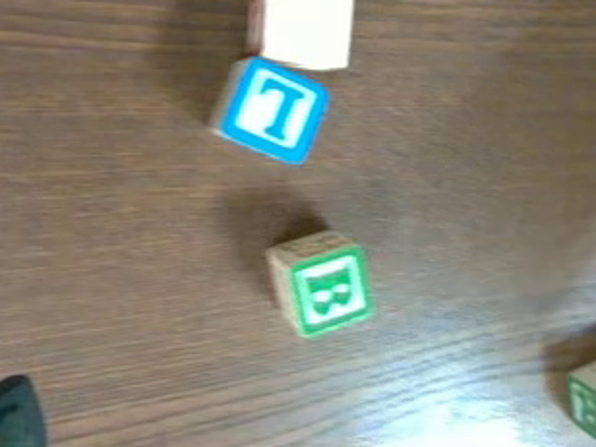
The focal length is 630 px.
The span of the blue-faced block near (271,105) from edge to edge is 3.6 cm.
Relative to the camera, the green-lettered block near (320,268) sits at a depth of 23.8 cm.
